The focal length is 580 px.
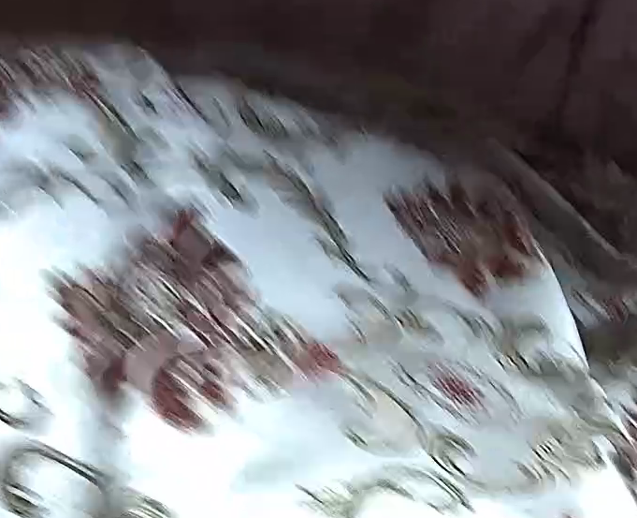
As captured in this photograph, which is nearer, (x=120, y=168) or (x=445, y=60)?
(x=120, y=168)

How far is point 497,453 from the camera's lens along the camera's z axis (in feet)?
0.96

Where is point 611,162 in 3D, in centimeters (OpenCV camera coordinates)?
(43.3, -17.2, 79.1)

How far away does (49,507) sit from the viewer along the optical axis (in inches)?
8.79

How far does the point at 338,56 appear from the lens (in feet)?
2.37

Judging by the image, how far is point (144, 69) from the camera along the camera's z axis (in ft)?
1.58

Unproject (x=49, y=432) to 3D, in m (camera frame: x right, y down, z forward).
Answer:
(-0.132, 0.079, 0.252)

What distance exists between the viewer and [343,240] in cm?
44.7

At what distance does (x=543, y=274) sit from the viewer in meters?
0.45

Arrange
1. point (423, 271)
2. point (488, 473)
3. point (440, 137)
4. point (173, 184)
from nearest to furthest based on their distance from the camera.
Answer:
point (488, 473) < point (173, 184) < point (423, 271) < point (440, 137)

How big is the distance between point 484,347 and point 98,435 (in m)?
0.27

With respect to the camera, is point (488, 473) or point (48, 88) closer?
point (488, 473)

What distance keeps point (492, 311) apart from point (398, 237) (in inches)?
3.85

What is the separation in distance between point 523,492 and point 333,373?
0.419 ft

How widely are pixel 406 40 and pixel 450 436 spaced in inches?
22.12

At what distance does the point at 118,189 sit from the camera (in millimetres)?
389

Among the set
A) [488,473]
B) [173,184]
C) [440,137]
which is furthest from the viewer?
[440,137]

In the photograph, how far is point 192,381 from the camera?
11.63 inches

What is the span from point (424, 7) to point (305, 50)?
16.0 cm

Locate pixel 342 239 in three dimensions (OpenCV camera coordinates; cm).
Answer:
(1.9, -1.6, 44.9)

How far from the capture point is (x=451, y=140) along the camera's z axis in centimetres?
64.9

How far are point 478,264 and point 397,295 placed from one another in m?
0.10

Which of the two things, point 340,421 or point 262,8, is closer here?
point 340,421
